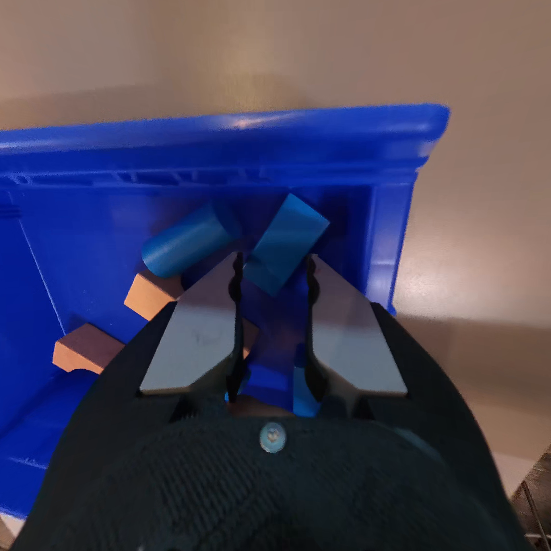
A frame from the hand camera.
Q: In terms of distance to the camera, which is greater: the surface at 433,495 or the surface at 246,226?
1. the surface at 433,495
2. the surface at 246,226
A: 2.
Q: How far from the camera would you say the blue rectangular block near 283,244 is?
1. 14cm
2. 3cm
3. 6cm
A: 1.
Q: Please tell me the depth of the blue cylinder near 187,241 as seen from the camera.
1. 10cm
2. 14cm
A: 2.
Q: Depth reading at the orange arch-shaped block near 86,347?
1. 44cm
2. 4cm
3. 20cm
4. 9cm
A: 3.
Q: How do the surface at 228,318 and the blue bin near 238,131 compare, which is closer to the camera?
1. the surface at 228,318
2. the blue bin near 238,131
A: 2.
